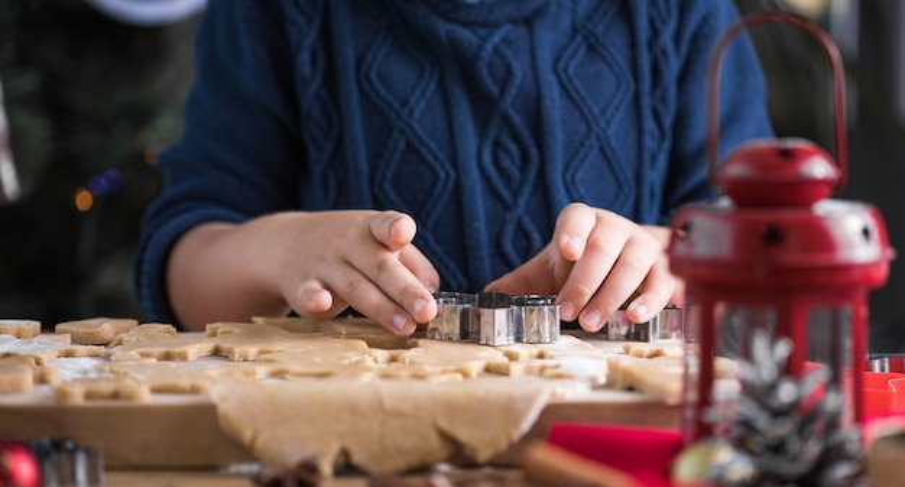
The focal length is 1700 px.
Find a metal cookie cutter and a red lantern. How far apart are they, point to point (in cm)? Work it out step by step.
Metal cookie cutter: pixel (646, 328), depth ≈ 99.7 cm
Red lantern: pixel (778, 255), depth ≈ 70.4 cm
Offset in the image plane ≈ 5.0 cm
Depth offset = 99.7 - 70.4 = 29.3 cm
Distance = sqrt(offset in the image plane^2 + depth offset^2) = sqrt(5.0^2 + 29.3^2) = 29.7 cm
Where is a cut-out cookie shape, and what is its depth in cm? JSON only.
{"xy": [101, 390], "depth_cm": 81.6}
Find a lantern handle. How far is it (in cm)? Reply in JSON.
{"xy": [836, 83], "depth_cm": 74.3}
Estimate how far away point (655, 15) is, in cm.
127.4
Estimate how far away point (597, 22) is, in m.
1.264
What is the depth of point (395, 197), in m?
1.256
